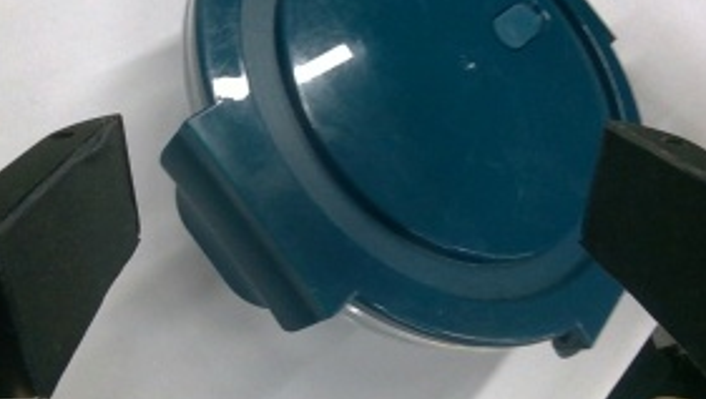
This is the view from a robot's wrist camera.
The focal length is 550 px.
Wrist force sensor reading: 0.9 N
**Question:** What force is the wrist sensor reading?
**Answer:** The wrist sensor is reading 0.9 N.

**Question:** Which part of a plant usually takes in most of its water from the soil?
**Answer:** The roots usually take in most of a plant's water.

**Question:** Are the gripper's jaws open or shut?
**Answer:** Open

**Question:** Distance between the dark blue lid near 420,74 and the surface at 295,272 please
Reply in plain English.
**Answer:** As the crow flies, the dark blue lid near 420,74 to the surface at 295,272 is 0.063 meters.

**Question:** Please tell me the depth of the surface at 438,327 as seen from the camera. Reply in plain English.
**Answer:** Looking through the camera, the surface at 438,327 is about 0.121 meters away.

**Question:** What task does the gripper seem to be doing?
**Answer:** Reaching to grasp a lidded container

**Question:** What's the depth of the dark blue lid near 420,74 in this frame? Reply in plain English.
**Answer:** The camera depth at the dark blue lid near 420,74 is 0.141 meters.

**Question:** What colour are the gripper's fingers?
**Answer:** The gripper's fingers are black.

